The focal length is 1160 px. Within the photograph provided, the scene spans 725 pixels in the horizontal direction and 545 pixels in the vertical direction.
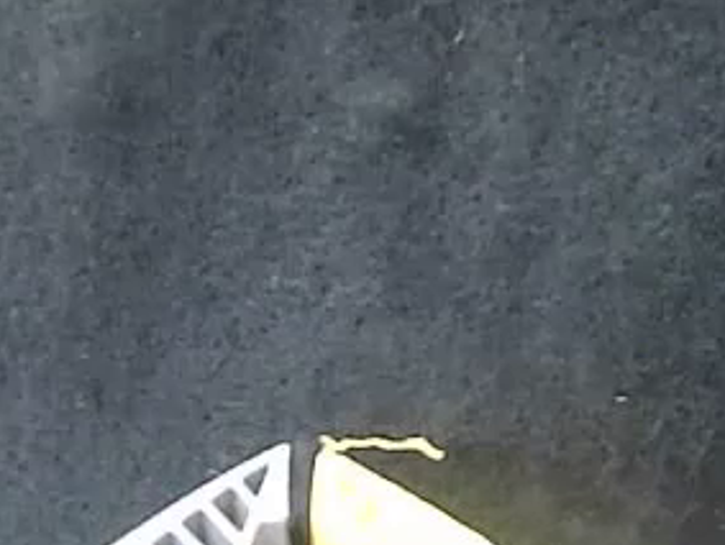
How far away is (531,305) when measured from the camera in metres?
0.134

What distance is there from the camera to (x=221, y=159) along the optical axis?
0.141m

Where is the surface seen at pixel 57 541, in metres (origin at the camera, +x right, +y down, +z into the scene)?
(-0.037, 0.032, 0.139)

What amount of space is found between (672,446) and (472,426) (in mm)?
22

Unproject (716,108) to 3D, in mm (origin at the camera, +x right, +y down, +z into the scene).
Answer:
(40, -19, 134)

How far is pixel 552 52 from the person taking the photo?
0.138 metres

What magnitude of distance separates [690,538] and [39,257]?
8.3 centimetres

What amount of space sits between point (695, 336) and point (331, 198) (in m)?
0.045

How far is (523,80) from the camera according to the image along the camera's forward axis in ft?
0.452

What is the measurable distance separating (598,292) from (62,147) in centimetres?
6.7

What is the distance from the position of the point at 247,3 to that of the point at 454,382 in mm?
52

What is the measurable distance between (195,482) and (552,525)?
42 mm

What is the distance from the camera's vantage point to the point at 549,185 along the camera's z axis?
0.445ft

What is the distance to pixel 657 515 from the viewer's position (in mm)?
127

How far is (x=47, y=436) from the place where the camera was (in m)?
0.140

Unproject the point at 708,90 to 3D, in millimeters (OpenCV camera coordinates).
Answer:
(40, -21, 135)

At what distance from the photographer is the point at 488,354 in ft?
0.441

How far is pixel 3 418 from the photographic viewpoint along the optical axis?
141 mm
